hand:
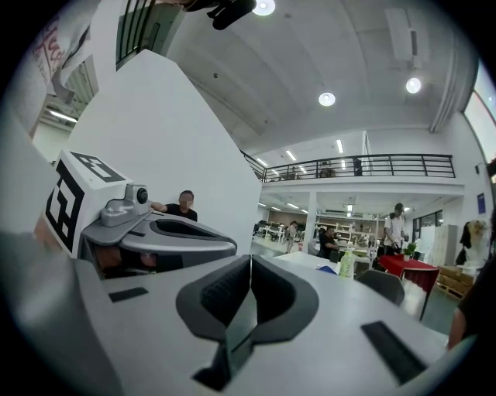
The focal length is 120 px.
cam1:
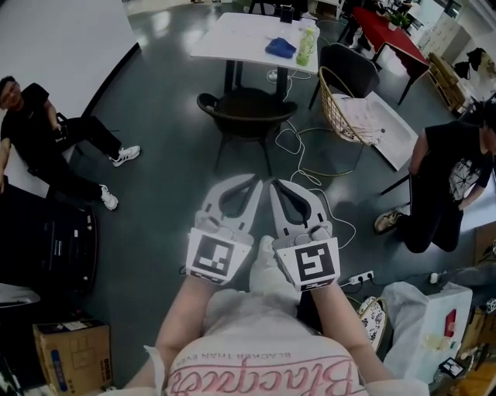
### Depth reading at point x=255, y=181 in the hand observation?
About 9.9 feet

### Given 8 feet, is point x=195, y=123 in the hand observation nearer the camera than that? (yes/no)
Yes

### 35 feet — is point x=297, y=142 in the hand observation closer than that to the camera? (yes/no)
Yes

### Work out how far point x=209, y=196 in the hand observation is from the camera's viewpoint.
About 6.7 feet

